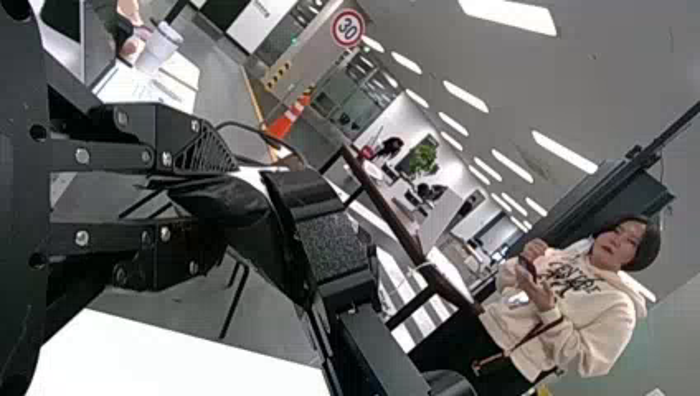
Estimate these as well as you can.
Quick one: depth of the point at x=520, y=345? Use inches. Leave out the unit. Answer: 57.2
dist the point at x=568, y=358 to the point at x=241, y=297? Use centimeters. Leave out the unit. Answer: 156.6
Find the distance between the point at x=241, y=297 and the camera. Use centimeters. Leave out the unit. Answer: 197.7
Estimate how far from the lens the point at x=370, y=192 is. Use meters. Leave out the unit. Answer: 1.752
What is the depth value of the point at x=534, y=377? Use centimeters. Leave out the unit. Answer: 145.0
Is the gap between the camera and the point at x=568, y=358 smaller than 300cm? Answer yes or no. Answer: Yes
